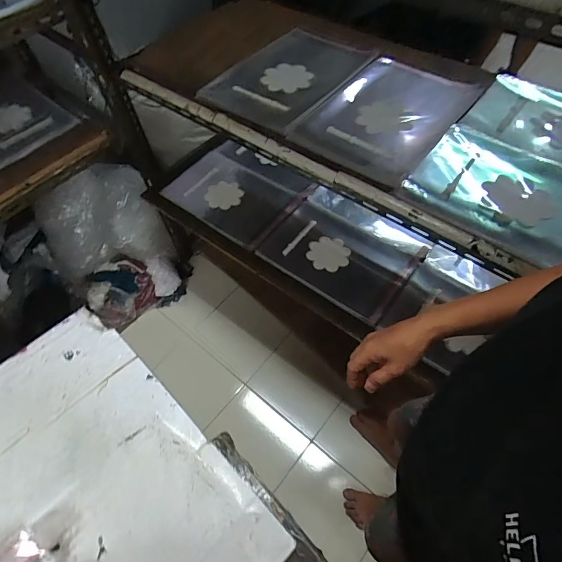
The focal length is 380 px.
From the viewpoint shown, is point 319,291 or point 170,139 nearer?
point 319,291

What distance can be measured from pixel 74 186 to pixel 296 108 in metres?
0.981

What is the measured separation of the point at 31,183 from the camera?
99.1cm

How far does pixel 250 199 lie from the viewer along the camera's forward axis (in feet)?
4.044

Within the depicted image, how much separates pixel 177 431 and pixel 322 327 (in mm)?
872

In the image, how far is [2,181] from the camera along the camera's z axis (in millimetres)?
1010

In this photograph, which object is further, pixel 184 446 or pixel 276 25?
pixel 276 25

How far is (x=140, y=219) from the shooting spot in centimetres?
133.4

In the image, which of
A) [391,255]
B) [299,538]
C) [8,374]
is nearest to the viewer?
[299,538]

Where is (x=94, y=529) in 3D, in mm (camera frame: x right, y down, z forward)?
(-224, 298, 460)

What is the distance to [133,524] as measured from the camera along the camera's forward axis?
0.462 meters

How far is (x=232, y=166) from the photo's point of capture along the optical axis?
4.293ft

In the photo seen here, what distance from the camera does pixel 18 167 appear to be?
3.405 ft

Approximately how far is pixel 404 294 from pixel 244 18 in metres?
0.883

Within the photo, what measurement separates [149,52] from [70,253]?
0.844m

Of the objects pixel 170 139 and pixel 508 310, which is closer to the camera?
pixel 508 310

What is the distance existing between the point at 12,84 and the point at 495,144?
137.7 centimetres

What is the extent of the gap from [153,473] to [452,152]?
72.3cm

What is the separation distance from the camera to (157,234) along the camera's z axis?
4.973ft

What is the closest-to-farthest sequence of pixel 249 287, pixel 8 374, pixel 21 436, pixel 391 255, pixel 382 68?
1. pixel 21 436
2. pixel 8 374
3. pixel 382 68
4. pixel 391 255
5. pixel 249 287

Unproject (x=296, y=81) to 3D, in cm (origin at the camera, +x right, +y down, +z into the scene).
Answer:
(3.7, -46.8, 90.0)

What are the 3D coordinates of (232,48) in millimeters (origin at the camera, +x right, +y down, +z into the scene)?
(-142, -686, 1129)

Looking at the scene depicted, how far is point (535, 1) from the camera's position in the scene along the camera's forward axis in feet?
1.201
